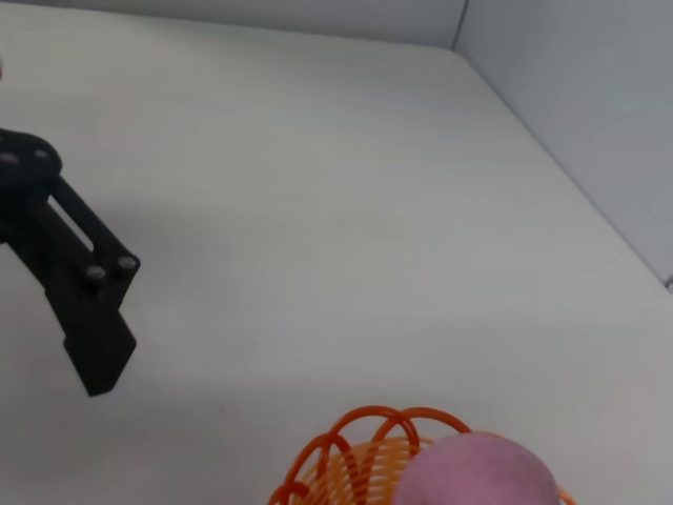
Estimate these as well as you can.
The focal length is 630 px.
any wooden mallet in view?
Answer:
No, none in view
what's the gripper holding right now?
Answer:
Nothing visible
Which is the more distant of the spot at pixel (250, 410) and the spot at pixel (357, 261)? Answer in a sentence.
Answer:
The spot at pixel (357, 261), it's more distant.
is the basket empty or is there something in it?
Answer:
Something's in it
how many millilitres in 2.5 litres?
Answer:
2.5 litres is 2500 millilitres.
Which is nearest the camera out of the spot at pixel (144, 119) and the basket at (352, 455)? Answer in a sentence.
Answer:
It looks like the basket at (352, 455) is nearer.
